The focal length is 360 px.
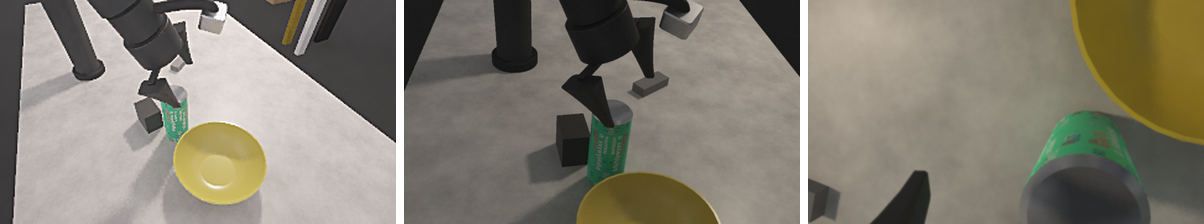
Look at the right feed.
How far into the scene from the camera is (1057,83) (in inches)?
10.62

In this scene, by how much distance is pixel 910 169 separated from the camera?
0.31 metres

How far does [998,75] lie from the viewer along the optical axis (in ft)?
0.92

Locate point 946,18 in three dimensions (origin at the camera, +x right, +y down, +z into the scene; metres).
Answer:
(-0.045, -0.071, 0.282)

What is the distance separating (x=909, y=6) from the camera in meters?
0.29

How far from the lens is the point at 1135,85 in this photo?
23.0 cm

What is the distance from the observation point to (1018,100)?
10.95 inches

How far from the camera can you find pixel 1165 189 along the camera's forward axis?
26.3 cm

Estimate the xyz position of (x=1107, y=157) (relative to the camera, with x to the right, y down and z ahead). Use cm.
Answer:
(4.1, 1.8, 14.3)

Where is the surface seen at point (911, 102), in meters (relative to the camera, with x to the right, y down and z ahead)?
(-0.078, -0.008, 0.298)

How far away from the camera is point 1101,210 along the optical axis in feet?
0.46

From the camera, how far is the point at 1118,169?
0.14 m
